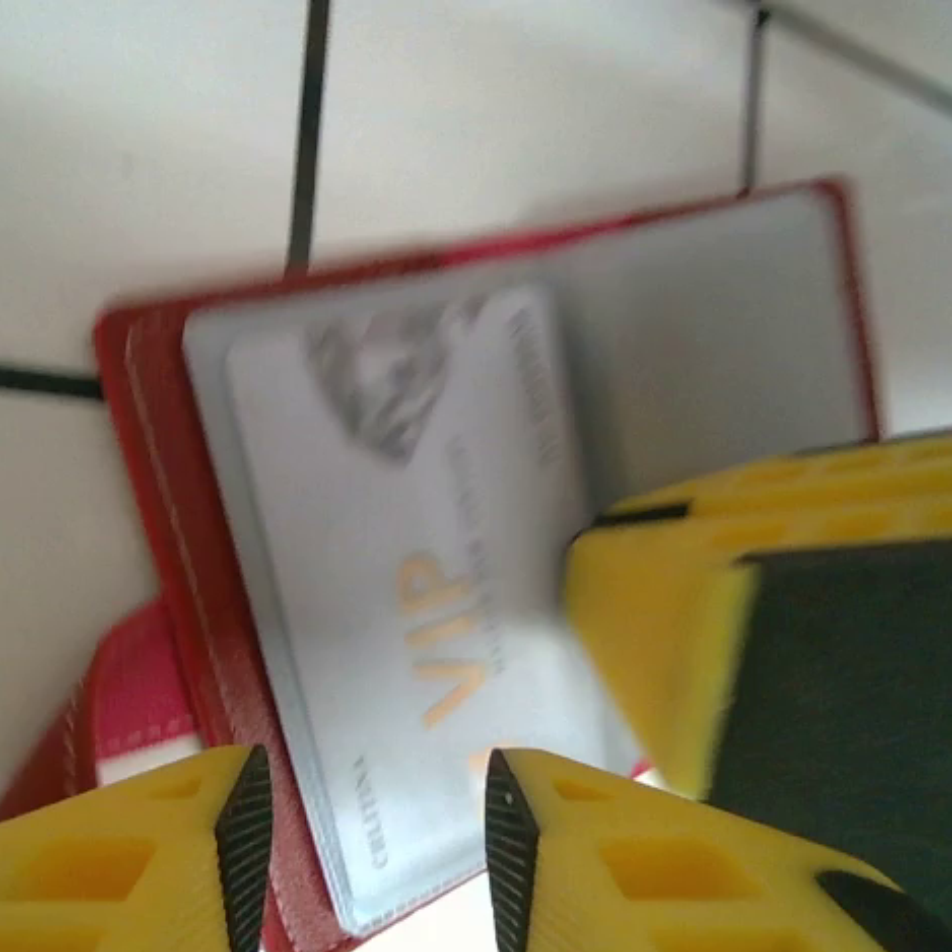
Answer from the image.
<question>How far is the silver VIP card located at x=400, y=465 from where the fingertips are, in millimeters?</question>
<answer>Approx. 51 mm.</answer>
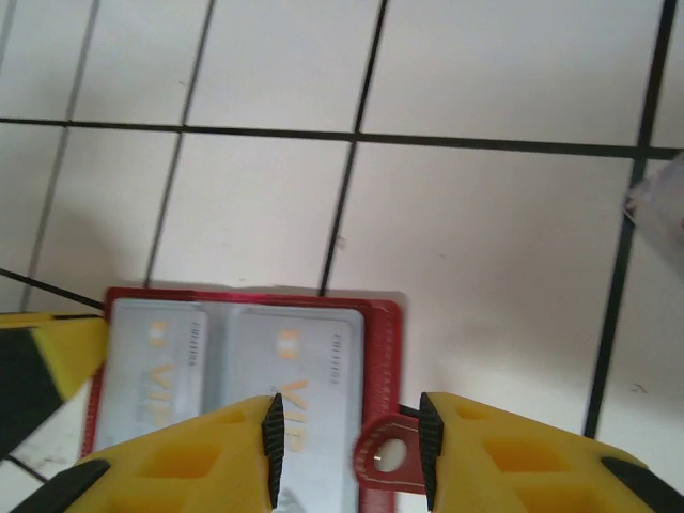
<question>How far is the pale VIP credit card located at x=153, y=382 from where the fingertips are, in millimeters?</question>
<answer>Approx. 134 mm.</answer>
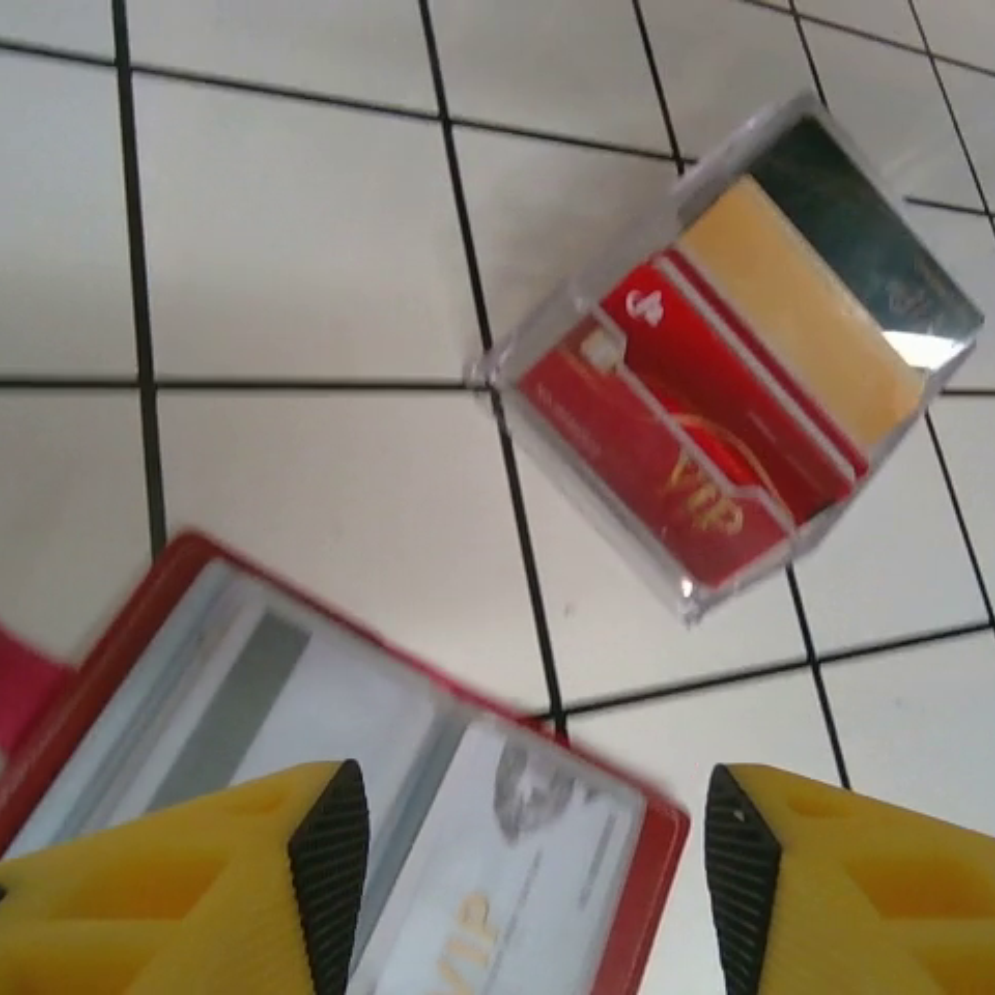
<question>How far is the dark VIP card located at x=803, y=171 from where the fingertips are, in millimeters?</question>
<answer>Approx. 219 mm.</answer>
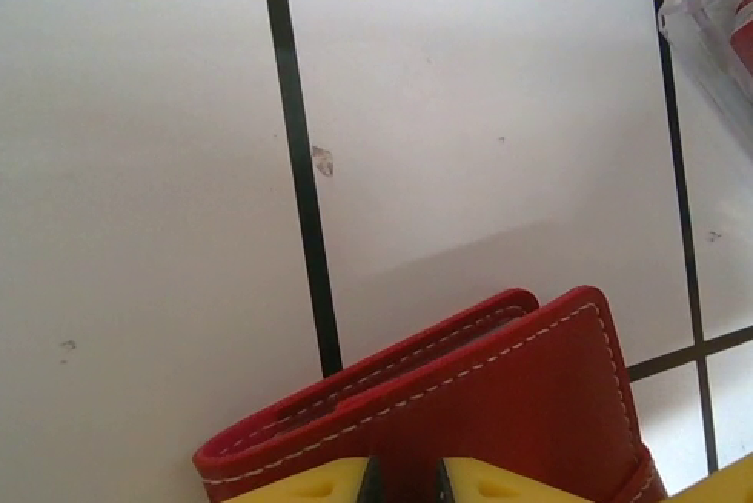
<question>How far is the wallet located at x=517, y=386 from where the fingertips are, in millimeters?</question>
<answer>Approx. 26 mm.</answer>
